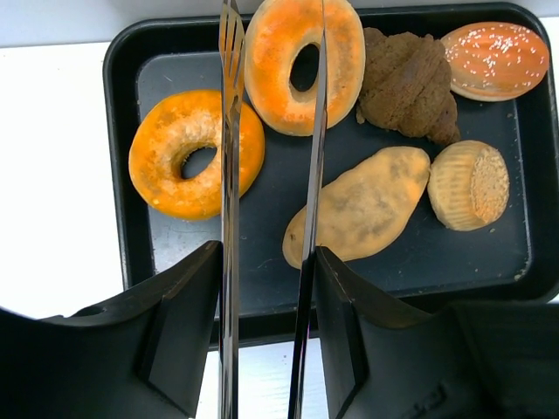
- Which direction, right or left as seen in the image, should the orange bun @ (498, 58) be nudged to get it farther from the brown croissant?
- right
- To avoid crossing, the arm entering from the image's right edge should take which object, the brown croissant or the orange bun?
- the orange bun
